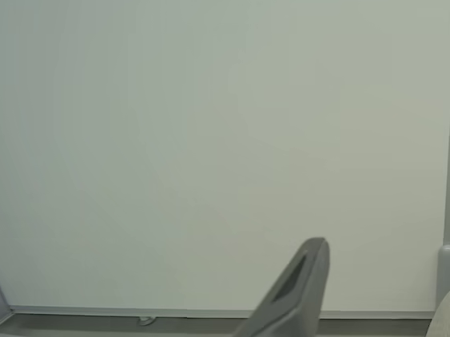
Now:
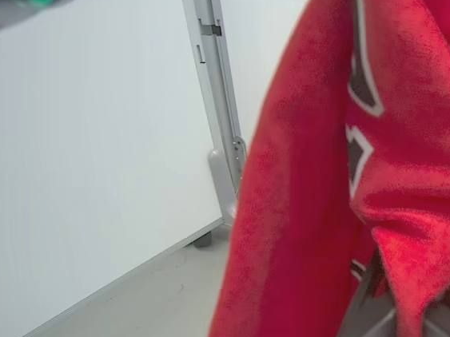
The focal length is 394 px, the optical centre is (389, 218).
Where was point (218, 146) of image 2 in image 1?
out of view
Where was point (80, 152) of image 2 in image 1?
out of view
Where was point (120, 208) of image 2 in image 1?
out of view
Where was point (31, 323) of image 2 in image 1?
out of view
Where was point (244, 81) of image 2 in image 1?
out of view
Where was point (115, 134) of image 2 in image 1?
out of view
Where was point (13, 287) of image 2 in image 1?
out of view
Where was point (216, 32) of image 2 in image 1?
out of view
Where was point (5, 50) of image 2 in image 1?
out of view
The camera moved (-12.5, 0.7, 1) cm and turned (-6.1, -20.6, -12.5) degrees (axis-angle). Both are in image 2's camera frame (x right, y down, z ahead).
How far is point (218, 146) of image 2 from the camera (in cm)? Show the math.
Match in image 1: out of view, so can't triangulate
Estimated depth ≈ 87.8 cm
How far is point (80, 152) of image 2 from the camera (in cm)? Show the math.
Match in image 1: out of view, so can't triangulate
Estimated depth ≈ 63.4 cm
